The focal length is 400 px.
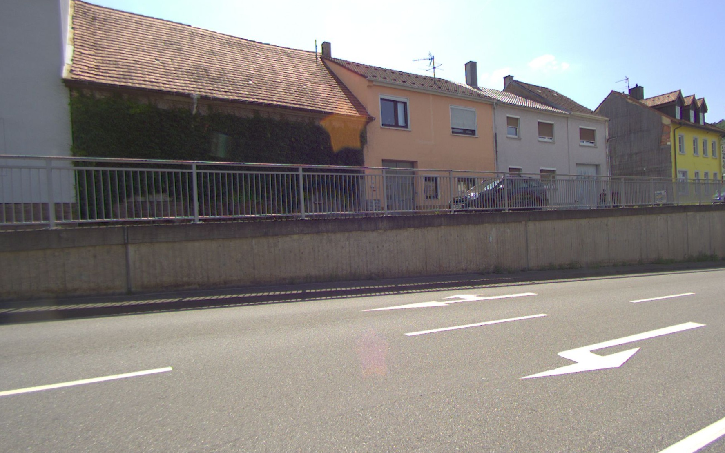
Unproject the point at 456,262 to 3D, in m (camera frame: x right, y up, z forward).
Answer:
(2.92, -1.08, 12.36)

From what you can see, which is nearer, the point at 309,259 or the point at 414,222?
the point at 309,259

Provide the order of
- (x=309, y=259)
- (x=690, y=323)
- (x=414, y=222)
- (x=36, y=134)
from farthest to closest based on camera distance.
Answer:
(x=36, y=134) → (x=414, y=222) → (x=309, y=259) → (x=690, y=323)

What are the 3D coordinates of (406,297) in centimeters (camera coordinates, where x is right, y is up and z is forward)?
(95, -149, 867)

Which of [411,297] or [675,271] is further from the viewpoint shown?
[675,271]

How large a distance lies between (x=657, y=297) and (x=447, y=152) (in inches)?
555

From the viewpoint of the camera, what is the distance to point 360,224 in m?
10.6

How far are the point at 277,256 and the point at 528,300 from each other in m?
5.73

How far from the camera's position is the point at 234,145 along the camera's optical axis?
1554 centimetres

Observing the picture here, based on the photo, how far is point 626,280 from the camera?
11.9m

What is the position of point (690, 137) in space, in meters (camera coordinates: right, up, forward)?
(32.32, 8.42, 38.76)

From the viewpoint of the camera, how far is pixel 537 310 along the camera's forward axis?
23.9 ft

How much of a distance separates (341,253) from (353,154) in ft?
28.7

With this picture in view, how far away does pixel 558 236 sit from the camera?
587 inches

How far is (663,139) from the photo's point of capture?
35.6 meters

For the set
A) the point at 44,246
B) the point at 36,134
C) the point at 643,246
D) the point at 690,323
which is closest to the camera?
the point at 690,323

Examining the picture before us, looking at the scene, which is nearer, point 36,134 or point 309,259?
point 309,259

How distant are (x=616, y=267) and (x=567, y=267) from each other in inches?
90.3

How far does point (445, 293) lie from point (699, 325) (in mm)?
4658

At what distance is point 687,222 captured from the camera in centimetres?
2008

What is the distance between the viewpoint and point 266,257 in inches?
374

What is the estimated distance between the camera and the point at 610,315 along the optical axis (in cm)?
692

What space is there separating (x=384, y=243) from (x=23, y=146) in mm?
11243
